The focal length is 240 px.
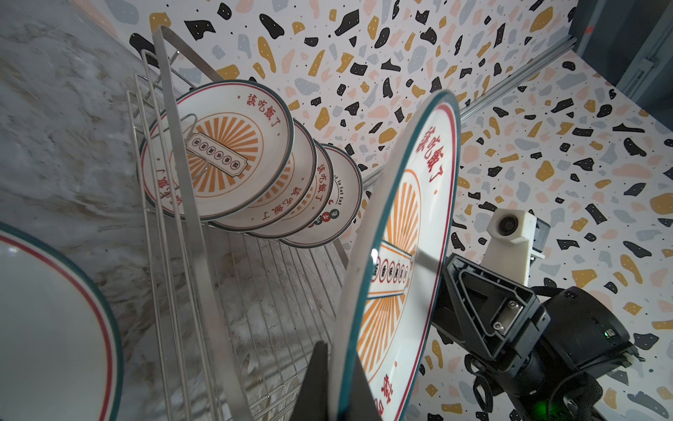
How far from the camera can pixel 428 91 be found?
72.0 cm

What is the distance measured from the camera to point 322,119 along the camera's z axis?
66.1 cm

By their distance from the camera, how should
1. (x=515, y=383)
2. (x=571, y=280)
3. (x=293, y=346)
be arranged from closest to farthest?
(x=515, y=383) → (x=293, y=346) → (x=571, y=280)

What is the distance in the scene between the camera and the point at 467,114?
83.1 centimetres

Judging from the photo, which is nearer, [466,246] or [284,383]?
[284,383]

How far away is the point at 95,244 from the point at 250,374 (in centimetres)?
19.8

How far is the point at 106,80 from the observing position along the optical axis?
310 millimetres

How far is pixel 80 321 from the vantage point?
16.3 cm

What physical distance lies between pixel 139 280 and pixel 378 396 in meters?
0.231

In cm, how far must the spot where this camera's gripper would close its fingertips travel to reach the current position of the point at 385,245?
6.4

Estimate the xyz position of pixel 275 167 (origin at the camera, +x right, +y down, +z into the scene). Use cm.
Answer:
(-6.1, -5.4, 25.4)

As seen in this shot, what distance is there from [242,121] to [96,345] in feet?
0.789

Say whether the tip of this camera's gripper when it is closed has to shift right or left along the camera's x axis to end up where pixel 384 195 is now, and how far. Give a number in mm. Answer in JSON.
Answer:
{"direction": "right", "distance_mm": 17}

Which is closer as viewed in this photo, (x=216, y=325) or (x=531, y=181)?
(x=216, y=325)

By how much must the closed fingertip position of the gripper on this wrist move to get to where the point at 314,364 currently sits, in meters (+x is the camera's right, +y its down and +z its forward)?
(-0.005, -0.006, -0.015)

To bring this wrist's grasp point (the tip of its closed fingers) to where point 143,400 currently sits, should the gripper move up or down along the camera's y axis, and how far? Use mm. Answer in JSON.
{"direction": "down", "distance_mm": 78}

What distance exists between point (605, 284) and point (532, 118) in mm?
491

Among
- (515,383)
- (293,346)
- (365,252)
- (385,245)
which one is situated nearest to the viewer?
(365,252)

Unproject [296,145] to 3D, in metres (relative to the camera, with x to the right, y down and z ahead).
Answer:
(-0.052, -0.103, 0.339)

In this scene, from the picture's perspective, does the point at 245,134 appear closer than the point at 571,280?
Yes

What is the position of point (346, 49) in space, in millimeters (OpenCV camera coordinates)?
(32, -371, 543)

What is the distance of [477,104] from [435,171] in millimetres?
845

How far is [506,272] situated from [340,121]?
1.904 feet

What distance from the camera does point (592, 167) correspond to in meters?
0.677

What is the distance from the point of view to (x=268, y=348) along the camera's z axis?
32.0 centimetres

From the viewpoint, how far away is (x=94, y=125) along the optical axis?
264 millimetres
